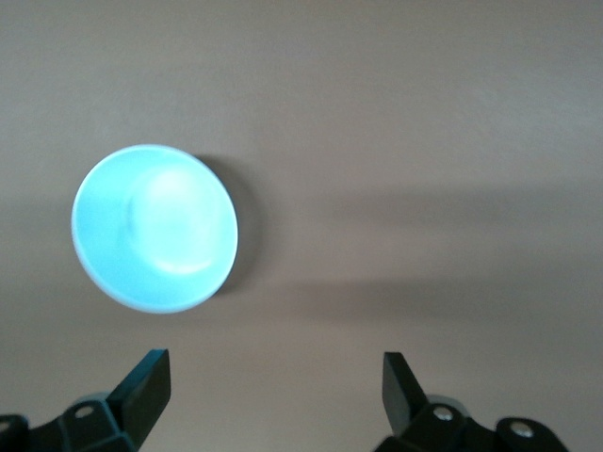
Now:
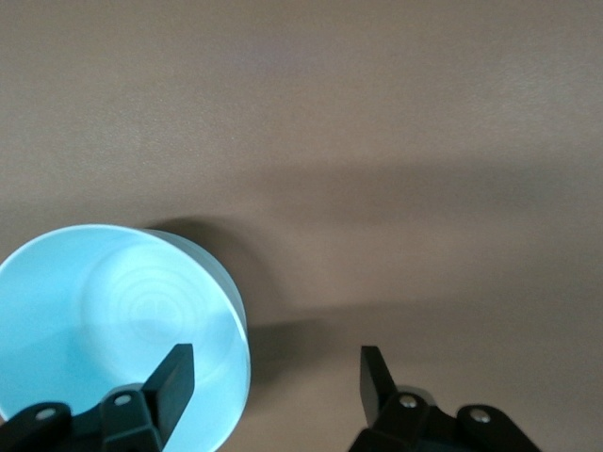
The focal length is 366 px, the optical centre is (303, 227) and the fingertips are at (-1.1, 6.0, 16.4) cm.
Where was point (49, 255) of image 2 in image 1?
[122, 166]
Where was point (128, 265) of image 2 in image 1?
[169, 181]
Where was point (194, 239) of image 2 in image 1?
[219, 175]
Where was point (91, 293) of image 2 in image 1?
[137, 198]
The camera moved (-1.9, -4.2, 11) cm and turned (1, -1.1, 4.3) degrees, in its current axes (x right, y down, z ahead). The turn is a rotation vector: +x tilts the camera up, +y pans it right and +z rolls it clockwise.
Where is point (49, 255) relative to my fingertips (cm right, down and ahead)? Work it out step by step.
In image 1: (122, 166)
Lens distortion: small
Without the rotation = (122, 166) rotated by (-1, 1.1, -4.3) degrees = (127, 186)
Disparity in x = 127 - 49 = 78 px
Pixels from centre = 127 - 303 = -176 px
Depth = (focal length * move right - pixels from centre * move ahead) / disparity = (366 * (-1.9) - (-176) * 11) / 78 = (-695.4 - (-1936)) / 78 = 1240.6 / 78 = 15.9 cm
Right of the camera ~ -11.2 cm
Down from the camera ~ 1.2 cm
Offset = (right, down, depth) - fingertips = (-11.2, 1.2, 15.9) - (-1.1, 6.0, 16.4) = (-10.1, -4.8, -0.5) cm
Between the fingers? no
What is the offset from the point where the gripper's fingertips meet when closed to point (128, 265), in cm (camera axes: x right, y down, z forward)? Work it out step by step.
In image 1: (169, 181)
Lens distortion: small
Without the rotation = (169, 181) rotated by (-1, 1.1, -4.3) degrees = (174, 198)
Disparity in y = 198 - 265 = -67 px
Pixels from centre = 198 - 227 = -29 px
Depth = (focal length * move down - pixels from centre * move ahead) / disparity = (366 * (-4.2) - (-29) * 11) / (-67) = (-1537.2 - (-319)) / (-67) = -1218.2 / (-67) = 18.2 cm
Right of the camera = (x - centre x) * depth / focal length = (128 - 303) * 18.2 / 366 = -8.7 cm
Down from the camera = (y - centre y) * depth / focal length = (265 - 227) * 18.2 / 366 = 1.9 cm
Offset = (right, down, depth) - fingertips = (-8.7, 1.9, 18.2) - (-1.1, 6.0, 16.4) = (-7.6, -4.1, 1.8) cm
Between the fingers? no
